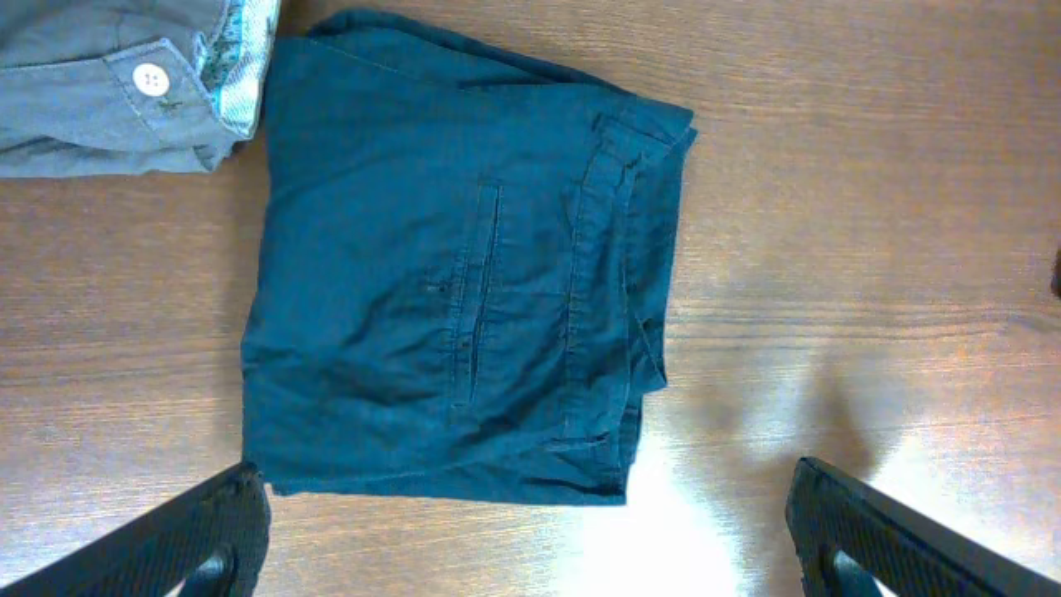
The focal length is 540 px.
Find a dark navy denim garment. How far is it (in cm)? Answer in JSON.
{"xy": [455, 337], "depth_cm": 32.3}
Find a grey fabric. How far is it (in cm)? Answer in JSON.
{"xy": [83, 126], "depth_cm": 26.9}
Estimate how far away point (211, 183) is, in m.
0.32
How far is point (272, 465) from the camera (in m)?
0.30
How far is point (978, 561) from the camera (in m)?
0.06
